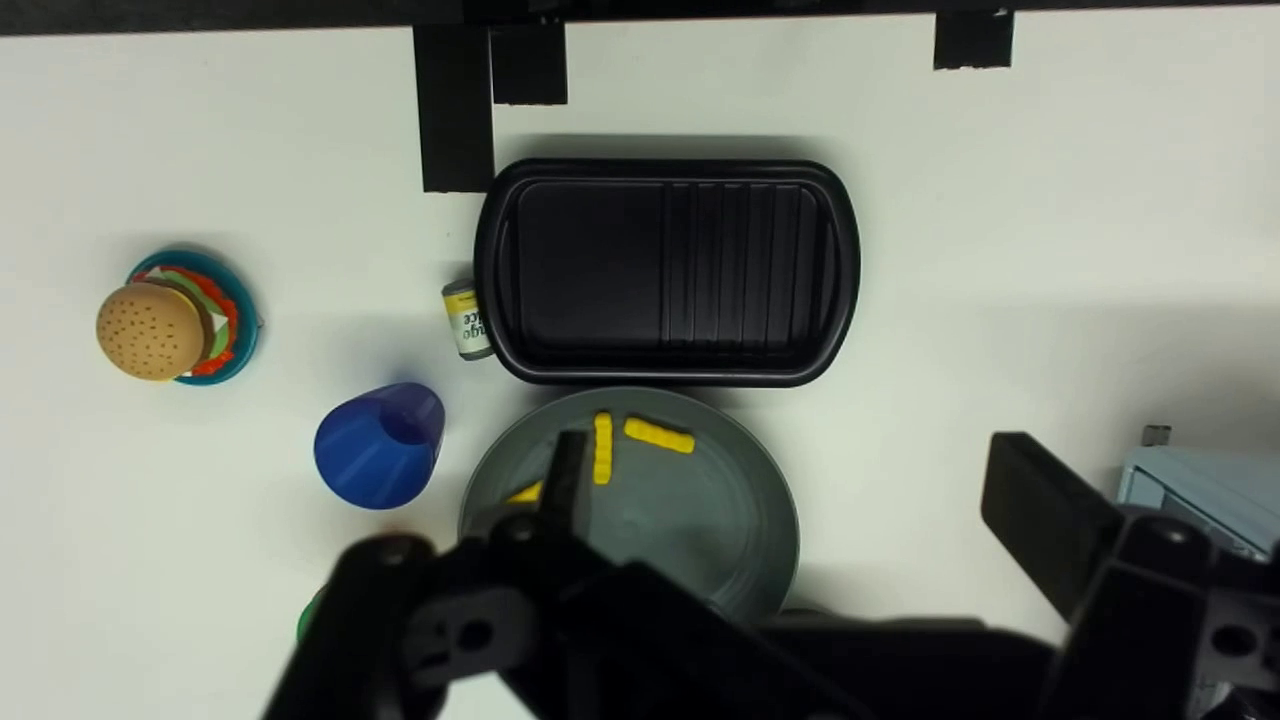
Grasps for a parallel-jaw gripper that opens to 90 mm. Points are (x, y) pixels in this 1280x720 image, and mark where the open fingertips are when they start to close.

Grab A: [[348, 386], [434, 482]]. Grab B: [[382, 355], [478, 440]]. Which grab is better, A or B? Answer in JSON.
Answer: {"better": "A", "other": "slips"}

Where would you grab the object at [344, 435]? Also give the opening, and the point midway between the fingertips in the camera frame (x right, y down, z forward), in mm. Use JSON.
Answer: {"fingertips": [[341, 394], [437, 479]], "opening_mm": 90, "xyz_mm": [-182, 54, 526]}

